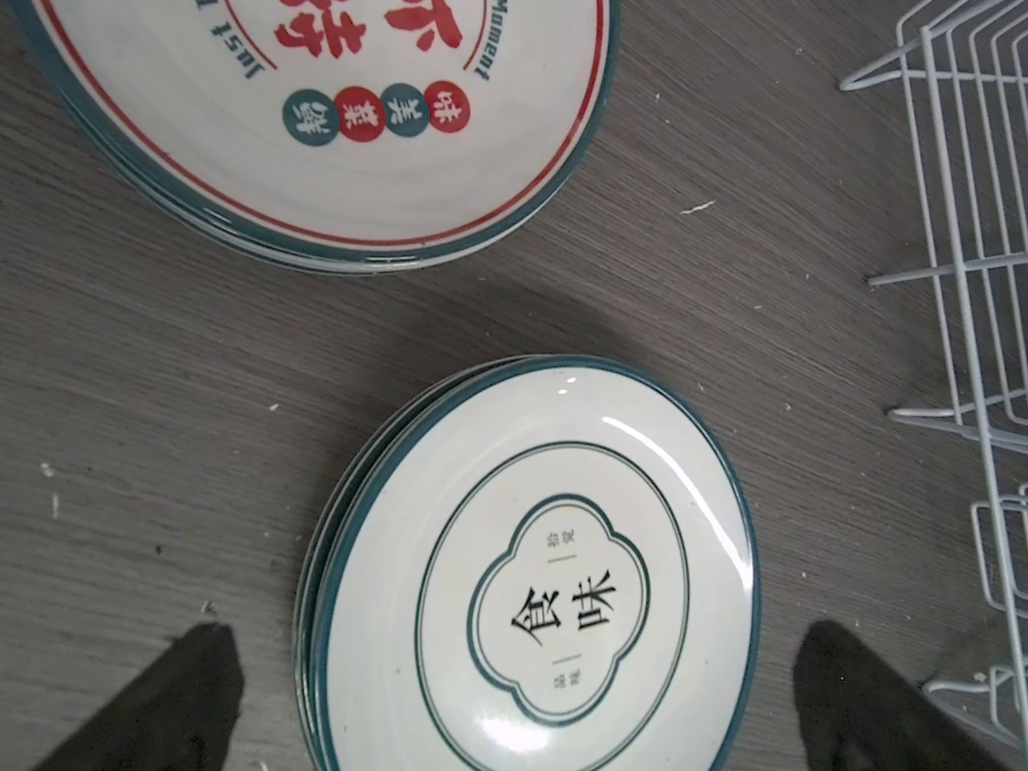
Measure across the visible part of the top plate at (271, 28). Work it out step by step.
Actual size: about 18.7 cm
Endpoints: (25, 28), (614, 28)
Size in pixels = 614 - 25 = 589 px
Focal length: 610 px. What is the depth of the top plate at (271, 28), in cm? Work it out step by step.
Distance from the camera = focal length * actual size / size in pixels = 610 * 18.7 / 589 = 19.4 cm
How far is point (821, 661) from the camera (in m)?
0.089
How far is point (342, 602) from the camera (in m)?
0.181
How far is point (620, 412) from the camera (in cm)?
23.2
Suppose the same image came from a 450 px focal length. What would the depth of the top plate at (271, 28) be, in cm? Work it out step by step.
Distance from the camera = focal length * actual size / size in pixels = 450 * 18.7 / 589 = 14.3 cm
